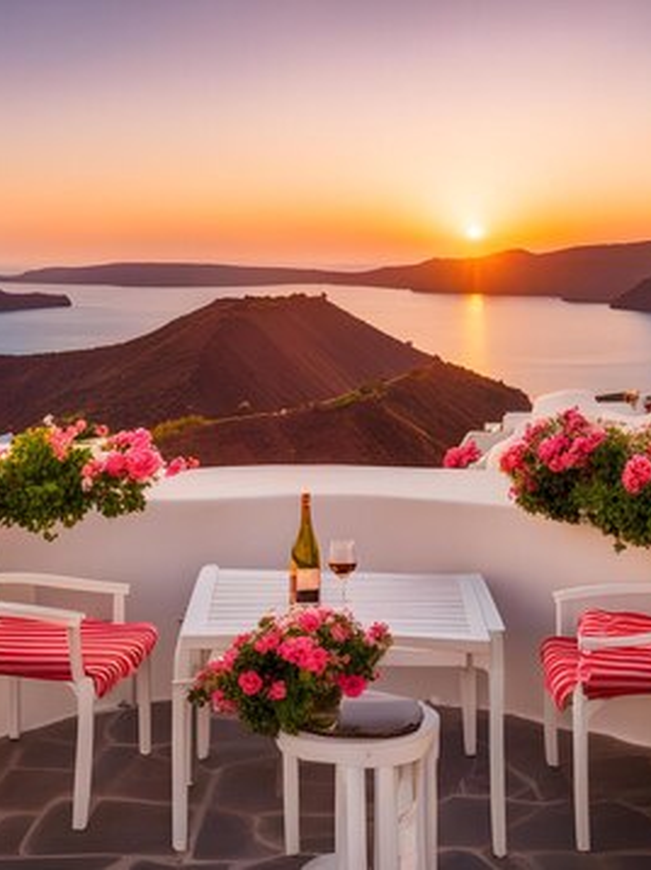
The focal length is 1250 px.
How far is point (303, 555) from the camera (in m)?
4.29
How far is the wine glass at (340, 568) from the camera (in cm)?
413.7
